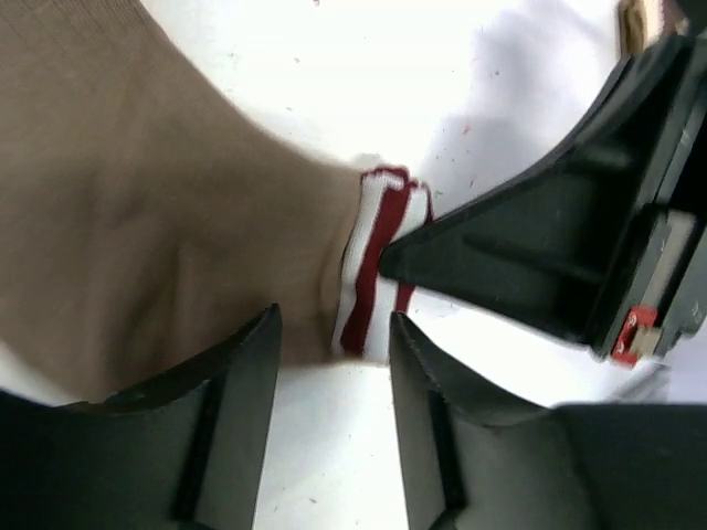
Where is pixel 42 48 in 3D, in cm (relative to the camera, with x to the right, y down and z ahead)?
(-7.6, -5.4, 10.5)

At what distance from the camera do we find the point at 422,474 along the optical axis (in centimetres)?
8.3

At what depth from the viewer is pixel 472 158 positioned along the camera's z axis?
0.232 m

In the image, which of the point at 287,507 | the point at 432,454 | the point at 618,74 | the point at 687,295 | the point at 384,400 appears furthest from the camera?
the point at 384,400

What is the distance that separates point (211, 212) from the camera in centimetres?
13.9

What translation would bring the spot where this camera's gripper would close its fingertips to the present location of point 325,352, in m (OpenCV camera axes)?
(-0.005, 0.018, 0.034)

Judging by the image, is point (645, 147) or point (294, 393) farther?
point (294, 393)

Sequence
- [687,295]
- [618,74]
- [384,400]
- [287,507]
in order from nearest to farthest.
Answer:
[687,295] → [618,74] → [287,507] → [384,400]

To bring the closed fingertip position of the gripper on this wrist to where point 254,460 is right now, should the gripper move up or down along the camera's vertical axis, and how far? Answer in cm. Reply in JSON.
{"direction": "down", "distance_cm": 3.4}

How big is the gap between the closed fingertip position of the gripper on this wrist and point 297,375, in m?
0.040

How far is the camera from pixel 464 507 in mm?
63

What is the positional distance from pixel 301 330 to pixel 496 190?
0.299ft

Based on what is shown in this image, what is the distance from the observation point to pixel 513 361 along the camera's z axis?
304 mm

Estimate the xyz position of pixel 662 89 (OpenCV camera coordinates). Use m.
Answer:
(0.092, -0.053, 0.127)

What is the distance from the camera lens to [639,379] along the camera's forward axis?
0.557 m

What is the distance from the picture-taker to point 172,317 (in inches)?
5.34

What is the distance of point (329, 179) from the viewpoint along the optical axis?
0.167m

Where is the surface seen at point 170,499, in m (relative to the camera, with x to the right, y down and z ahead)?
(-0.029, 0.036, 0.067)

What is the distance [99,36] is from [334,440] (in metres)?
0.172

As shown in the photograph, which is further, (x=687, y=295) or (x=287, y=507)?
(x=287, y=507)

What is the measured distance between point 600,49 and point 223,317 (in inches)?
13.26

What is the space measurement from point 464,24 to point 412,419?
195mm

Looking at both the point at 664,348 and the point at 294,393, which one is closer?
the point at 664,348

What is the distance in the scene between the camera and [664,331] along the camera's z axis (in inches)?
5.09

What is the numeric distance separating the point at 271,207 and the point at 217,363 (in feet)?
0.237

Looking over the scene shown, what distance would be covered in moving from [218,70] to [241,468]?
115 millimetres

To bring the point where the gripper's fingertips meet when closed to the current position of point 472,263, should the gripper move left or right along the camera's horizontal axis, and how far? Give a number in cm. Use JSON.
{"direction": "right", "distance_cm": 5.0}
